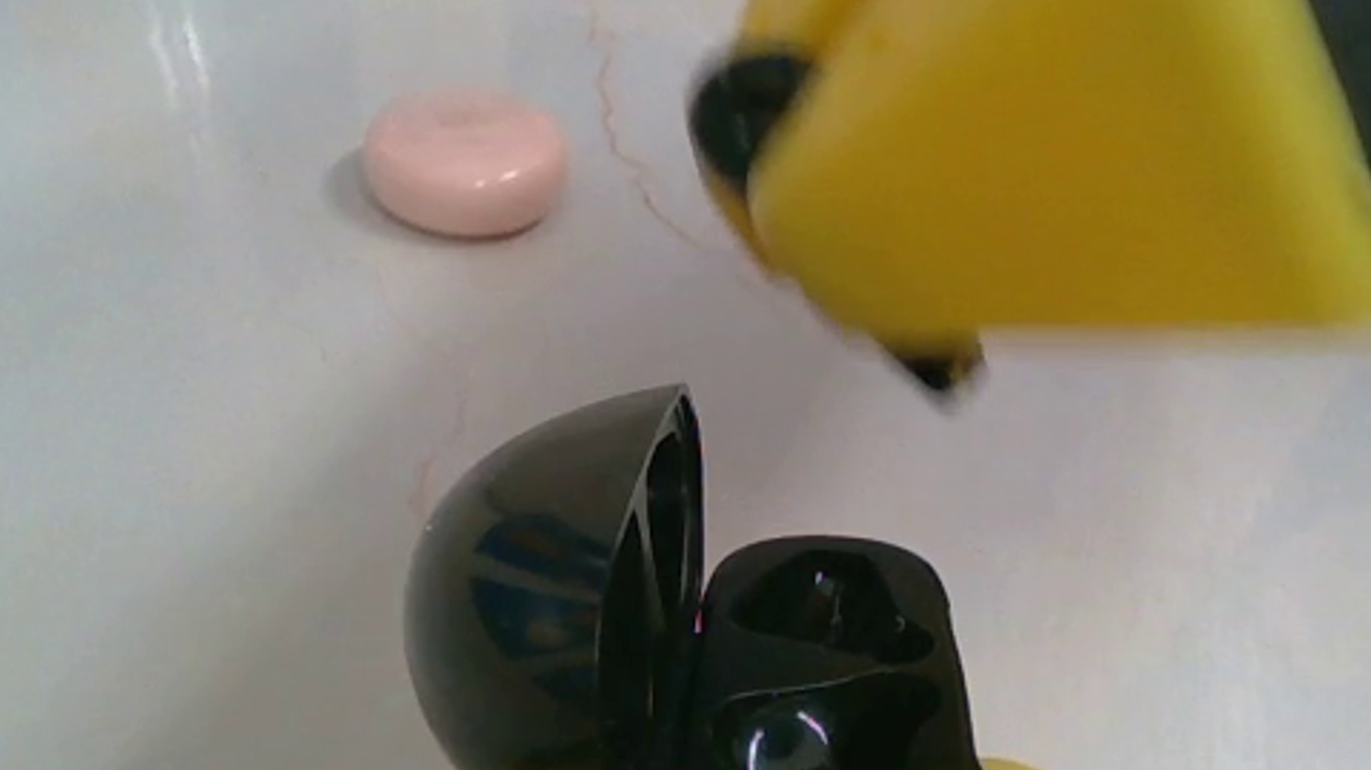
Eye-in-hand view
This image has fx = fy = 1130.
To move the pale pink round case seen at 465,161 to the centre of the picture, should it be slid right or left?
Right.
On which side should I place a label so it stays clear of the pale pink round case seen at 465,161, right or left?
Right.
